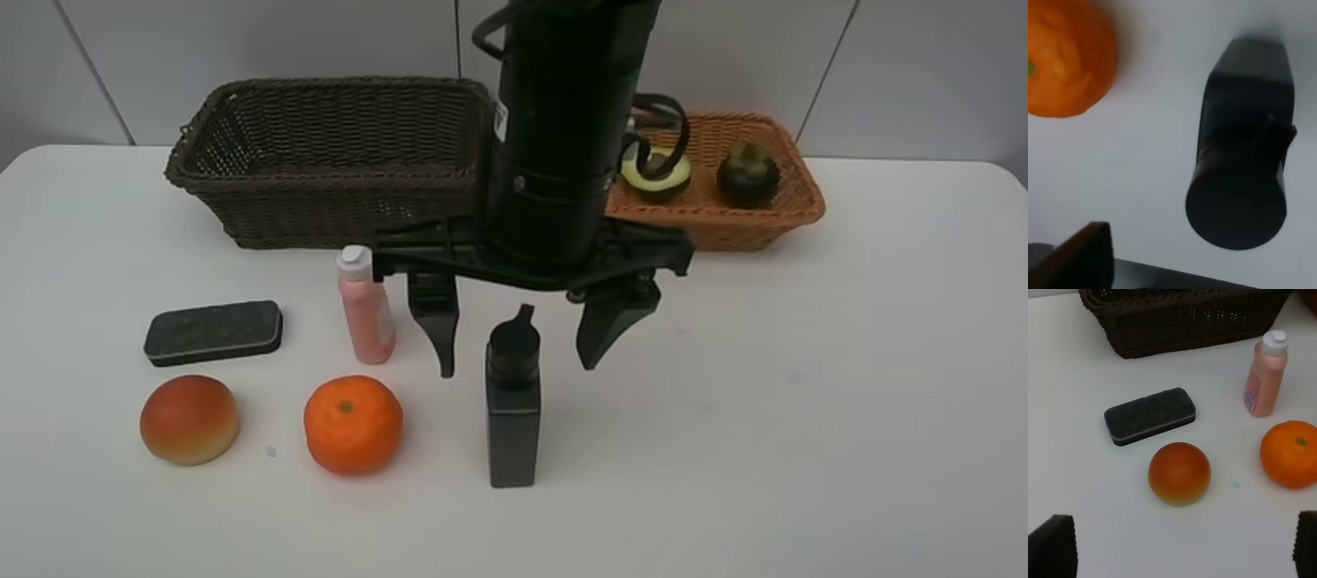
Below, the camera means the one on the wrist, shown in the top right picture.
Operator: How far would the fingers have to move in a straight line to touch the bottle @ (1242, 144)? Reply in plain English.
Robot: approx 1.2 inches
